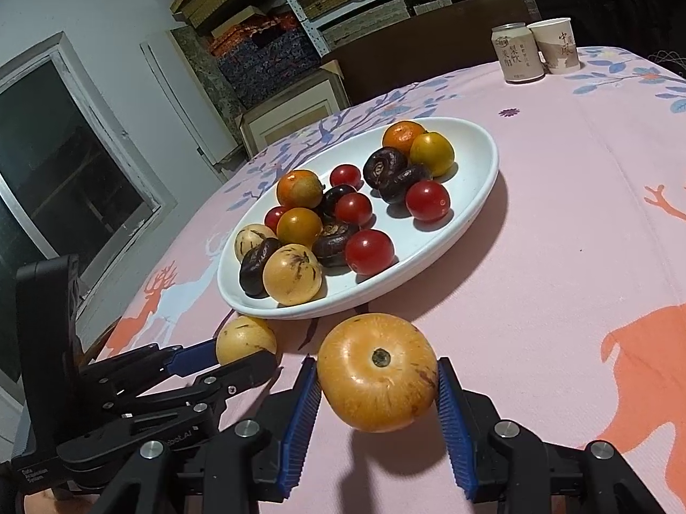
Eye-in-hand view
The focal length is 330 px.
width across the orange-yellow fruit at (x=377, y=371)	4.1 centimeters.
